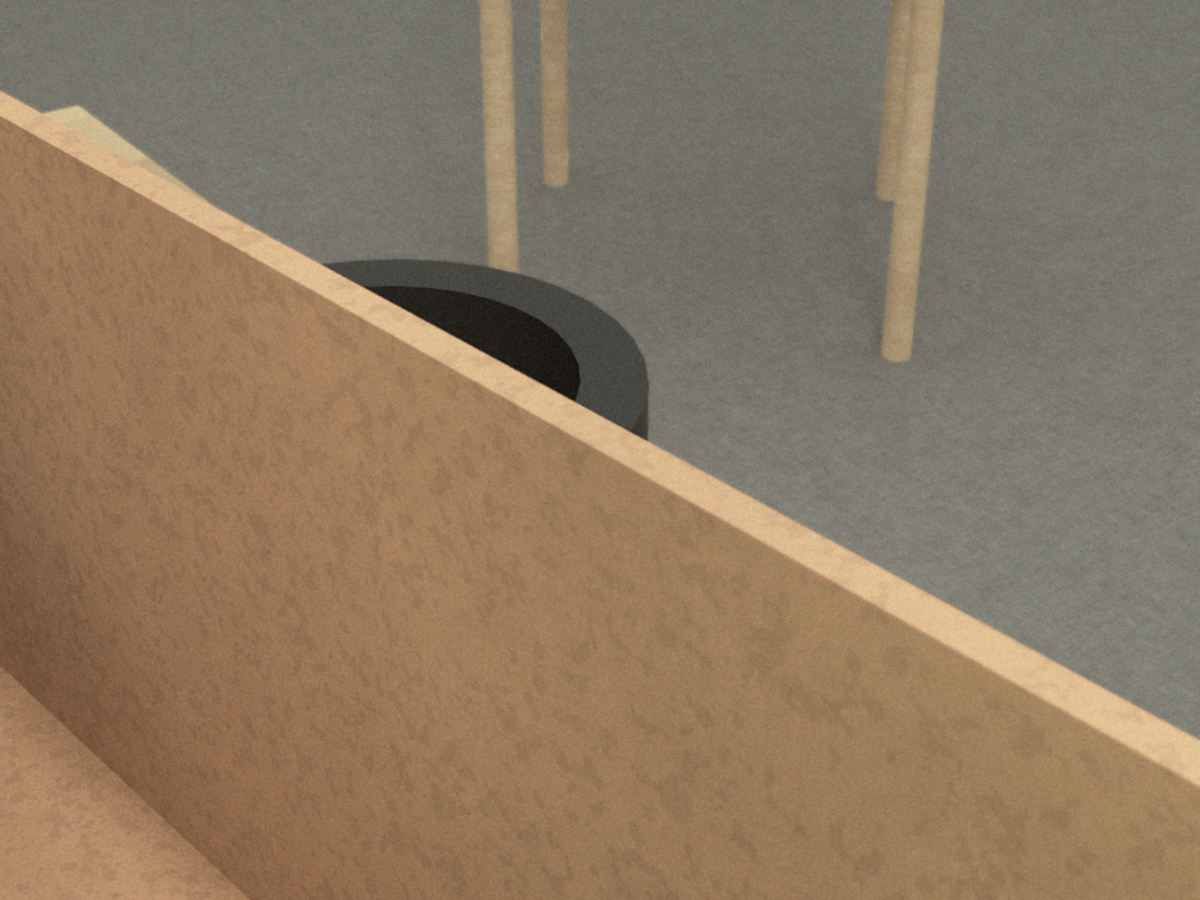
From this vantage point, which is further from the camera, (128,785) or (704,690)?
(128,785)

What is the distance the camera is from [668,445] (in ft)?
5.511

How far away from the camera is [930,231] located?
2.064 meters

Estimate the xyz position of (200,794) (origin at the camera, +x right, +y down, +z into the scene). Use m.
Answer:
(-0.062, 0.053, 0.293)

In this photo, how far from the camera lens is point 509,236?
1.792 m

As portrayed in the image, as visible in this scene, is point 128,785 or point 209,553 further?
point 128,785

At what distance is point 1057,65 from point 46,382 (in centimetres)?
238.7

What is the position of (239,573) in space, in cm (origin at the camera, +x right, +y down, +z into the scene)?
(-4.8, 1.7, 25.3)

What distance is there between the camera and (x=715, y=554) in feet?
0.573

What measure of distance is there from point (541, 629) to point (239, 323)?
5.7cm

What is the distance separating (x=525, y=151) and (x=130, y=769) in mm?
1990

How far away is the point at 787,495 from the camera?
1609 mm

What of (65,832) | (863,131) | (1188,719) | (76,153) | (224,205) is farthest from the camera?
(863,131)

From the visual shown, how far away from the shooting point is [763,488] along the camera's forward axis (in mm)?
1619

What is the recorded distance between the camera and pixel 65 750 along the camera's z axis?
32.3cm

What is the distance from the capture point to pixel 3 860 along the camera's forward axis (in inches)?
11.84

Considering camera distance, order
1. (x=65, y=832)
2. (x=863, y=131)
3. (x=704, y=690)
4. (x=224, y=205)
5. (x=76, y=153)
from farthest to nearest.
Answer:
(x=863, y=131)
(x=224, y=205)
(x=65, y=832)
(x=76, y=153)
(x=704, y=690)

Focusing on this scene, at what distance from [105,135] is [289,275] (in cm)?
37.9

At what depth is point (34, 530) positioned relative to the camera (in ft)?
1.001

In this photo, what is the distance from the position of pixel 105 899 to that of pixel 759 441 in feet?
4.631

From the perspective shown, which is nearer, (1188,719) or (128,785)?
(128,785)

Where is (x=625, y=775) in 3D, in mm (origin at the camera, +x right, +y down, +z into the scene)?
(3, 34, 200)

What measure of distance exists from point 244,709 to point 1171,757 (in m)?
0.156
